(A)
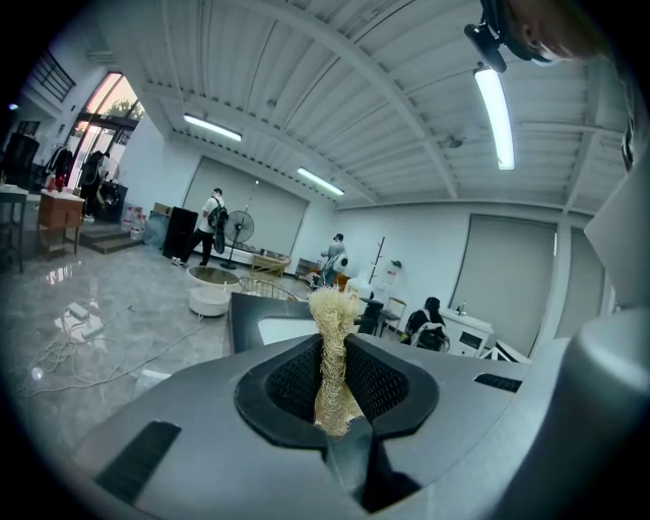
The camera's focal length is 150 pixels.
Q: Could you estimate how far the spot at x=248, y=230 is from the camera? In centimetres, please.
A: Its depth is about 359 cm.
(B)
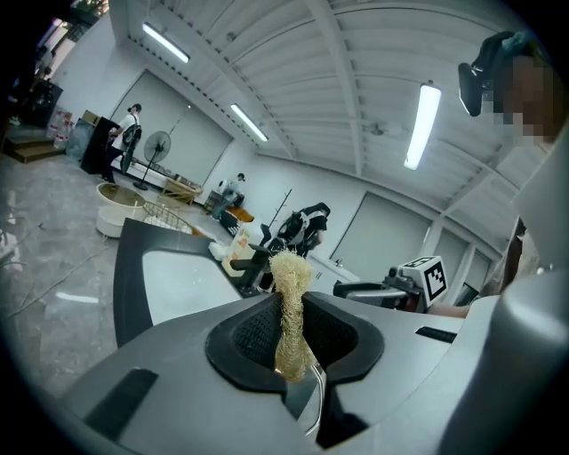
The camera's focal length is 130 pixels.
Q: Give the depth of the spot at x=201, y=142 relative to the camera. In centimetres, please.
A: Estimated at 335 cm.
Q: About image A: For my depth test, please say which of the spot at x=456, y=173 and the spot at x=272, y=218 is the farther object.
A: The spot at x=272, y=218 is further.
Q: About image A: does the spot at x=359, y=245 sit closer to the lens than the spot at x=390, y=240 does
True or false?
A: False
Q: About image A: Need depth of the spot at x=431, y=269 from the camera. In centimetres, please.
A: Its depth is about 262 cm.
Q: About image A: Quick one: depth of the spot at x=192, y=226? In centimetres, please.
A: Roughly 257 cm from the viewpoint.
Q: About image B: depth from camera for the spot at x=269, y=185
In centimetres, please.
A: It's 394 cm away.
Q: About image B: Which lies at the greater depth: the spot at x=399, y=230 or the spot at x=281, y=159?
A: The spot at x=281, y=159, by depth.
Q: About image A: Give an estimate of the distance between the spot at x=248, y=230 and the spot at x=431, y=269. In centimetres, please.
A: About 420 cm, straight-line.
